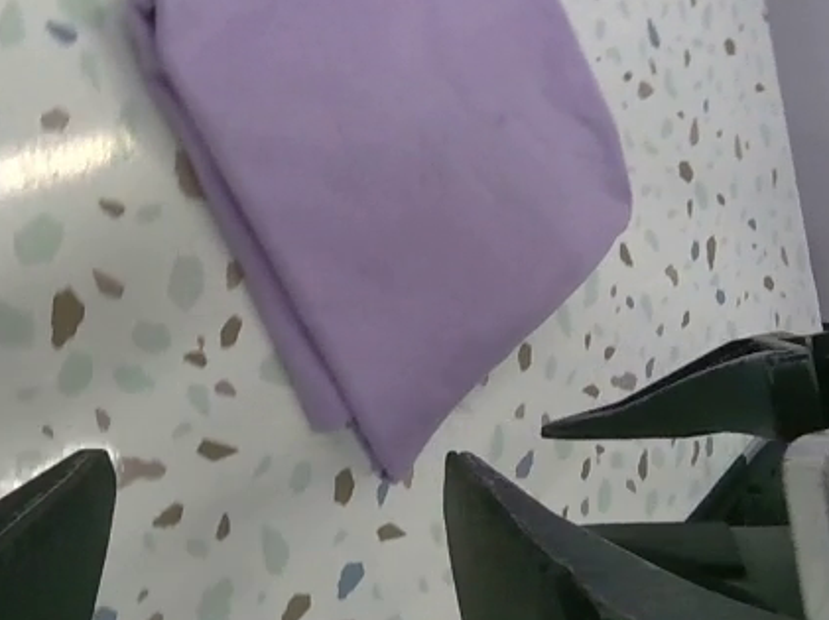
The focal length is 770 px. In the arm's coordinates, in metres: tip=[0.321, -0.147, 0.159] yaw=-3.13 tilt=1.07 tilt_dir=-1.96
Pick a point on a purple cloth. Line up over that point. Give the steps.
Purple cloth: at (369, 75)
Spot straight below the gripper: (44, 440)
Gap right in the picture: about 0.140 m
Gap up in the picture: about 0.165 m
Picture right, in the arm's axes = (cos(yaw), sin(yaw)) = (cos(-3.13), sin(-3.13)) = (-1.000, -0.012)
Picture up, in the arm's axes = (-sin(yaw), cos(yaw)) = (0.012, -1.000)
Move = gap right * picture right + gap up * picture up = 0.140 * (-1.000, -0.012) + 0.165 * (0.012, -1.000) = (-0.138, -0.167) m
Goal = tip + move = (0.321, -0.147) + (-0.138, -0.167) = (0.183, -0.314) m
Length of the move = sqrt((-0.138)^2 + (-0.167)^2) = 0.217 m
Lined up before the move (within 0.02 m)? 0.217 >= 0.02, so no
